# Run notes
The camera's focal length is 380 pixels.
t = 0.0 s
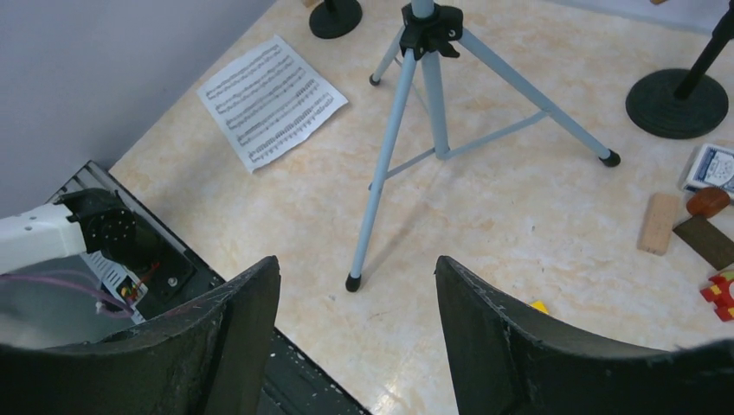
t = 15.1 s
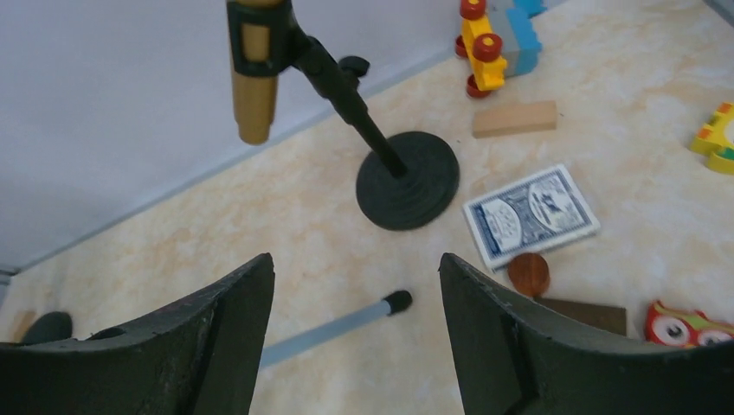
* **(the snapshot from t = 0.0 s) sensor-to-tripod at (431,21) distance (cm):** 32.7
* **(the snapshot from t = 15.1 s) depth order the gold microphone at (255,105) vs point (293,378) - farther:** point (293,378)
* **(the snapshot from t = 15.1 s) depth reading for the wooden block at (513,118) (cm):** 36.1
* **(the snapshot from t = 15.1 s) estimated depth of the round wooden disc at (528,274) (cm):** 28.0
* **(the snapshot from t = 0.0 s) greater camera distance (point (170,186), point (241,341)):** point (170,186)
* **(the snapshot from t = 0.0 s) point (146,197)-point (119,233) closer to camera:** point (119,233)
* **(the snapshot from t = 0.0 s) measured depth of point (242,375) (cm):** 10.2
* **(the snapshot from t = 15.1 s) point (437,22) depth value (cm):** 43.9
